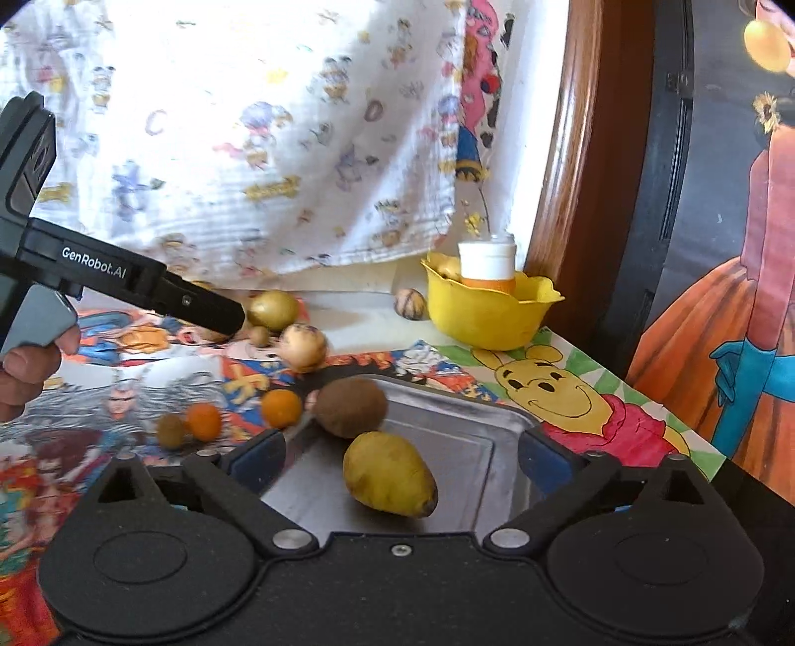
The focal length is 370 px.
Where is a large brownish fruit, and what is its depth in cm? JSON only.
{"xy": [352, 407], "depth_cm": 28.9}
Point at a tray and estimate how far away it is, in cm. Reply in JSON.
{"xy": [467, 440], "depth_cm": 32.1}
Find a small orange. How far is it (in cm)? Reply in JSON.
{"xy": [202, 418], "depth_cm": 25.8}
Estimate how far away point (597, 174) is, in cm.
53.2
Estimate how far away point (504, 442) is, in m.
0.321
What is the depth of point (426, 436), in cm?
32.1
